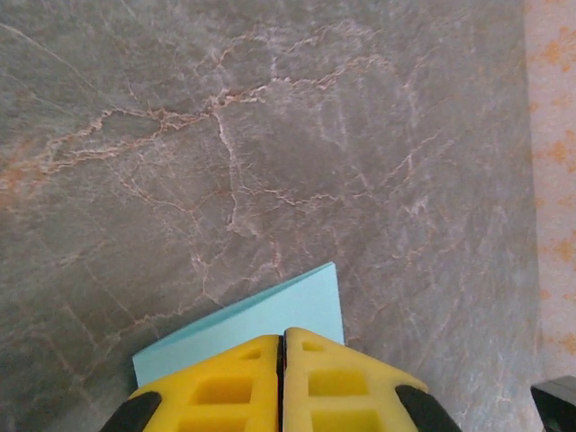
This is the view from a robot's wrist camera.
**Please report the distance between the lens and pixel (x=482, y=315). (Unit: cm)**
30.8 centimeters.

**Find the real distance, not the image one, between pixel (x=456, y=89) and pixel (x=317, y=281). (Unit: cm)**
21.7 centimeters.

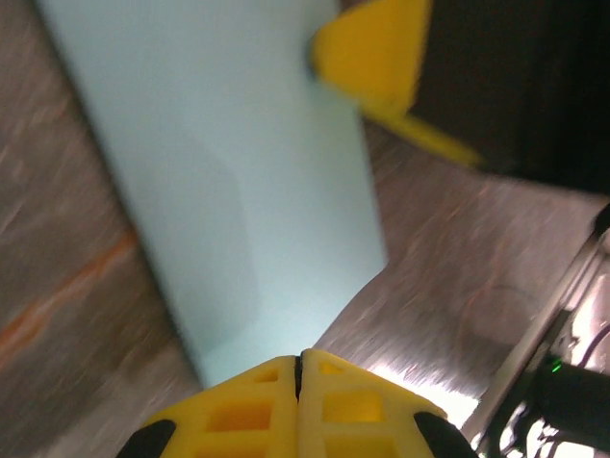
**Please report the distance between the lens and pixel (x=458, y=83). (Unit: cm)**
10.2 centimeters.

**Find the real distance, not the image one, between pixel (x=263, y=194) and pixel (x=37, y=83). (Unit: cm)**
6.3 centimeters.

